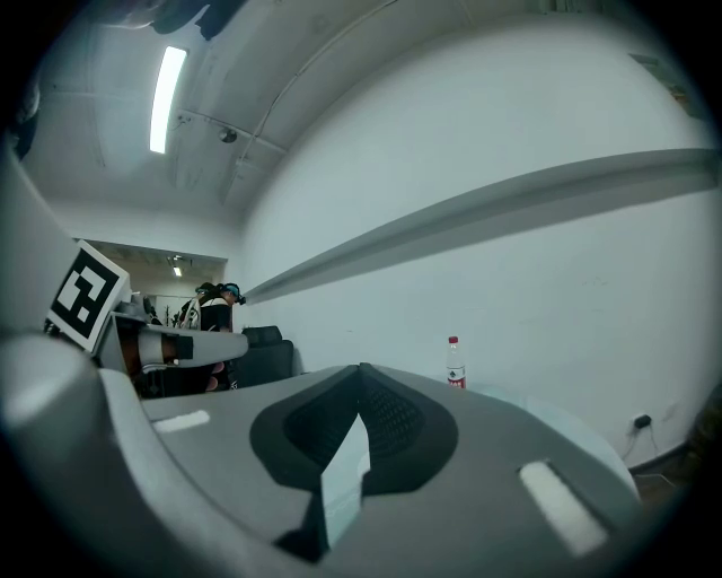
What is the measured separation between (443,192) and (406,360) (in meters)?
0.807

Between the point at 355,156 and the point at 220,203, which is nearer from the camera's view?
the point at 355,156

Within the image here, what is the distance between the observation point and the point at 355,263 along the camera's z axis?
1.089 meters

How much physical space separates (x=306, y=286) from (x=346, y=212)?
74.9cm

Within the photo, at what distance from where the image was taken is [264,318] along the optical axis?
6.534 feet

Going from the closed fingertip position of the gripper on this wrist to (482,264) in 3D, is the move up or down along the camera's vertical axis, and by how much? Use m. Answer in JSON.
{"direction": "up", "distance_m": 0.144}

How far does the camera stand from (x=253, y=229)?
6.976 ft

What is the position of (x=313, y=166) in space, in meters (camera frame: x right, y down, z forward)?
(-0.415, -1.021, 1.256)

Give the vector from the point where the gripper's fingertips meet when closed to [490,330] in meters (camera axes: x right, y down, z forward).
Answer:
(0.543, 0.132, 0.494)

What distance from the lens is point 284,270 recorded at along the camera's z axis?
136.9 cm

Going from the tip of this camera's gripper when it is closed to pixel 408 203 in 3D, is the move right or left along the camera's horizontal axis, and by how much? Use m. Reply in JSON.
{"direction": "right", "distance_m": 0.219}

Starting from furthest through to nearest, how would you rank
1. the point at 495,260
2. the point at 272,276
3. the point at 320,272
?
1. the point at 272,276
2. the point at 320,272
3. the point at 495,260

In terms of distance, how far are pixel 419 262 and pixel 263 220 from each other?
195.3cm

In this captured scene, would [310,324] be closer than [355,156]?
No

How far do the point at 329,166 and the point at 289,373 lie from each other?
5.373 feet

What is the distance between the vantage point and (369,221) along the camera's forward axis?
33.01 inches

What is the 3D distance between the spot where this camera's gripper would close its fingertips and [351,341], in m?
1.008

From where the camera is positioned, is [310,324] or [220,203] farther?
[220,203]

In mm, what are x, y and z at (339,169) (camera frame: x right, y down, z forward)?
(-155, -796, 1034)

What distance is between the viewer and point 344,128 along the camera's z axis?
1050mm

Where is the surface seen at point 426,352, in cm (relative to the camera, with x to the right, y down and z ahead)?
(31.7, 32.4, 76.5)

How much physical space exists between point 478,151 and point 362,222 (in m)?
0.635

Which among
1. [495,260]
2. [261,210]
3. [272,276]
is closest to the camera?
[495,260]

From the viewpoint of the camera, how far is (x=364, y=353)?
0.993 meters

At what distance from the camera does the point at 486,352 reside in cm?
59.8

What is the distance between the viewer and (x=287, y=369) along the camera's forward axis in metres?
1.243

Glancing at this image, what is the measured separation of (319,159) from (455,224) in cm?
119.2
